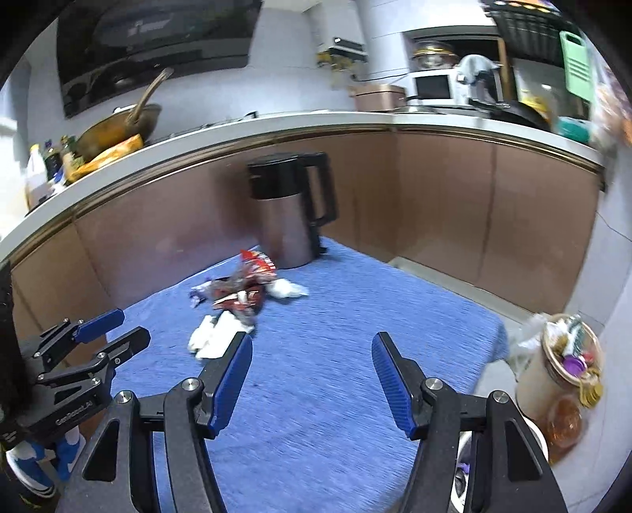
Query: Camera distance of pixel [247, 141]? No need to be exact.
Result: 544 mm
Query: Camera distance of pixel [444, 339]? No need to be exact.
Result: 305 mm
Query: Camera distance of pixel [222, 299]? No need to be exact.
Result: 397 mm
Query: Camera distance of pixel [471, 218]? No need to be exact.
Result: 803 mm
Query: Camera distance of pixel [481, 367]? No need to be exact.
Result: 254 mm
Query: Camera distance of pixel [437, 304]? No need to be exact.
Result: 369 mm
Query: Checking: how far is pixel [222, 378] from my camera right now? No need to be exact.
Result: 80 mm
Query: Please give distance of pixel [247, 141] from pixel [437, 304]. No need to be exact.
Result: 573 mm
